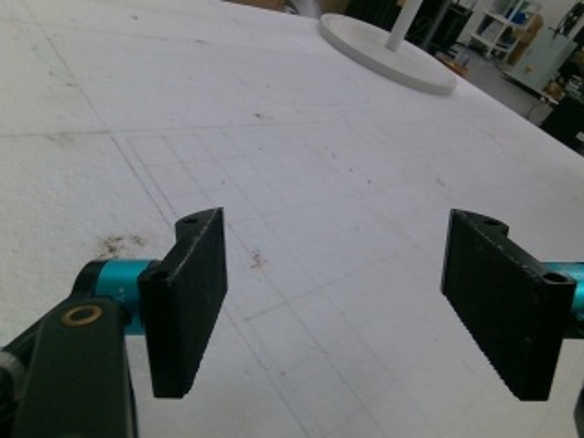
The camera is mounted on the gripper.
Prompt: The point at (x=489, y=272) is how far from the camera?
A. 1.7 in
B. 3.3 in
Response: B

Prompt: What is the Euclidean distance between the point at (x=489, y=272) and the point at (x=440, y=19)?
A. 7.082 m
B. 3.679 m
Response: B

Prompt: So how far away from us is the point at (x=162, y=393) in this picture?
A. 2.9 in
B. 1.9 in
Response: A

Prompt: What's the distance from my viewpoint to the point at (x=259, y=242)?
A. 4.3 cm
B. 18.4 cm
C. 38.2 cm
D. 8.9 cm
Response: B

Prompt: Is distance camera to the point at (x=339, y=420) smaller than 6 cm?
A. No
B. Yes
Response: A

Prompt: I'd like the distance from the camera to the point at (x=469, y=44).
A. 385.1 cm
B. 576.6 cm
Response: A

